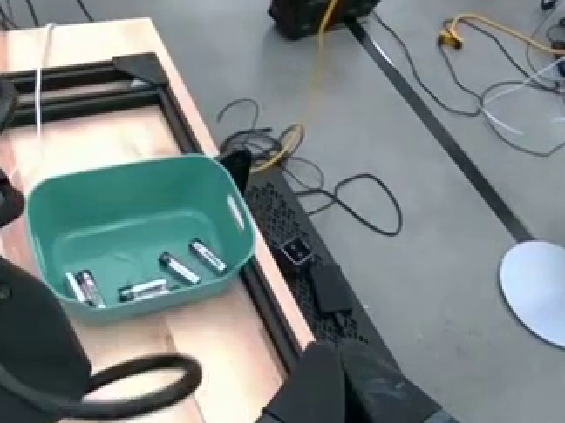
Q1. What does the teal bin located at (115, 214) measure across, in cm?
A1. 15.3

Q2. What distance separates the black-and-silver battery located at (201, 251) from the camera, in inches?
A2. 24.5

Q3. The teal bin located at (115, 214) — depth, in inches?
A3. 24.0

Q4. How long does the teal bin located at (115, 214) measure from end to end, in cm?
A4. 22.0

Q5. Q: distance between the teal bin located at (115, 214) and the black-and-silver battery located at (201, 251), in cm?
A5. 10.0

